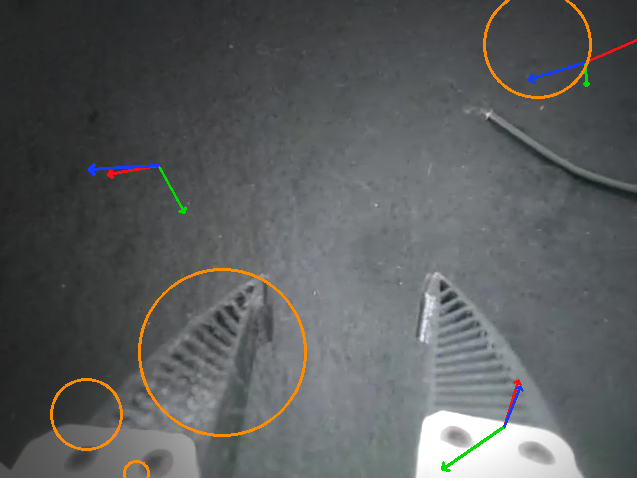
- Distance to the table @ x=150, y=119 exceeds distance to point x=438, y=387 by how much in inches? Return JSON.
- {"answer_in": 3.7}
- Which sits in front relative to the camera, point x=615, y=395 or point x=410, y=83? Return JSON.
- {"answer": "point x=615, y=395"}
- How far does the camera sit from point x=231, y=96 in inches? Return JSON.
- {"answer_in": 7.2}
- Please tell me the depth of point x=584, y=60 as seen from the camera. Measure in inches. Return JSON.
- {"answer_in": 6.4}
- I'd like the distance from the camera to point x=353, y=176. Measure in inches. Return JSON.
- {"answer_in": 6.7}
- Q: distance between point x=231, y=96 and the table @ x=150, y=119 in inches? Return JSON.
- {"answer_in": 1.4}
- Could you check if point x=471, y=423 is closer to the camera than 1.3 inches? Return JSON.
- {"answer": false}
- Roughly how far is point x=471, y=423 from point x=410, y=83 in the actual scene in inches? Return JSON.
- {"answer_in": 5.1}
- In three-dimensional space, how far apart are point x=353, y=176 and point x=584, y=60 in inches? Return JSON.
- {"answer_in": 3.6}
